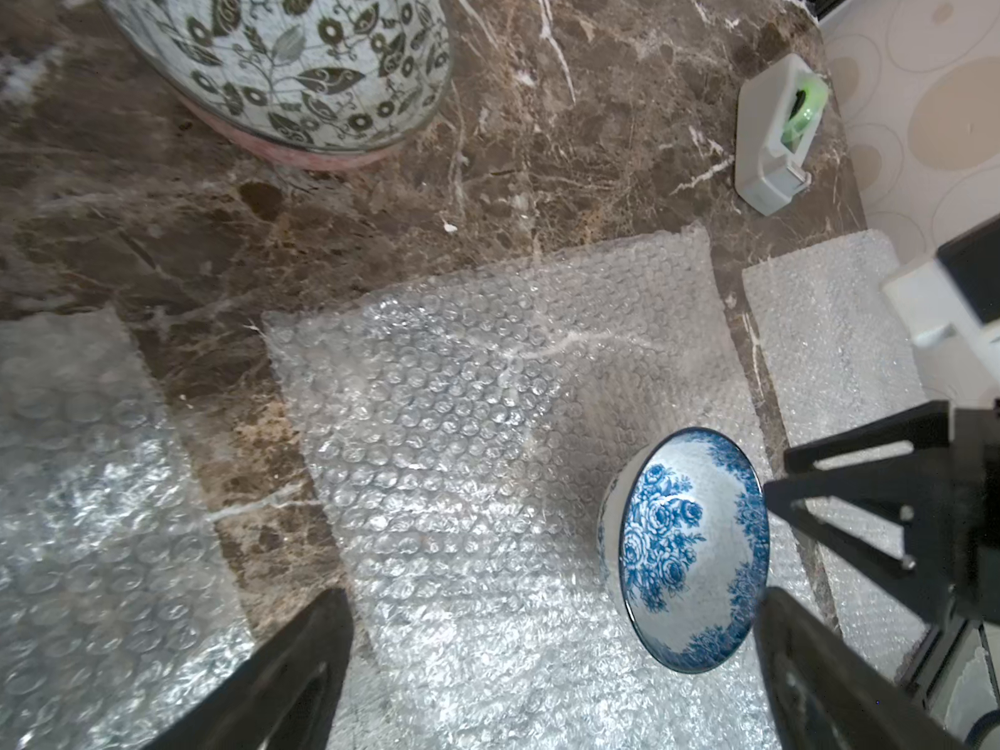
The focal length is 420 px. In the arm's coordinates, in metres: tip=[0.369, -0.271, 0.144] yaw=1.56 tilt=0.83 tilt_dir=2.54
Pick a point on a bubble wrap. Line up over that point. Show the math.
Bubble wrap: pixel (102, 626)
Where the gripper would land: (409, 532)
Error right in the image: about -0.104 m
Error up in the image: about -0.022 m
Image right, in the arm's axes = (cos(yaw), sin(yaw)) = (cos(1.56), sin(1.56)) = (0.011, 1.000)
Image up, in the arm's axes = (-sin(yaw), cos(yaw)) = (-1.000, 0.011)
Move = error right * image right + error up * image up = -0.104 * (0.011, 1.000) + (-0.022) * (-1.000, 0.011) = (0.021, -0.104) m
Target = tip + move = (0.369, -0.271) + (0.021, -0.104) = (0.390, -0.375) m
Length of the move = sqrt(0.021^2 + (-0.104)^2) = 0.106 m
Lined up already (within 0.02 m)? 0.106 >= 0.02, so no
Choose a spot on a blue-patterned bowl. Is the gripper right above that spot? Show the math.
Blue-patterned bowl: pixel (684, 505)
Where the gripper would land: (409, 532)
Error right in the image: about 0.171 m
Error up in the image: about 0.004 m
Image right, in the arm's axes = (cos(yaw), sin(yaw)) = (cos(1.56), sin(1.56)) = (0.011, 1.000)
Image up, in the arm's axes = (-sin(yaw), cos(yaw)) = (-1.000, 0.011)
Move = error right * image right + error up * image up = 0.171 * (0.011, 1.000) + 0.004 * (-1.000, 0.011) = (-0.002, 0.171) m
Target = tip + move = (0.369, -0.271) + (-0.002, 0.171) = (0.367, -0.100) m
Length of the move = sqrt((-0.002)^2 + 0.171^2) = 0.171 m
Lined up (within 0.02 m)? 0.171 >= 0.02, so no
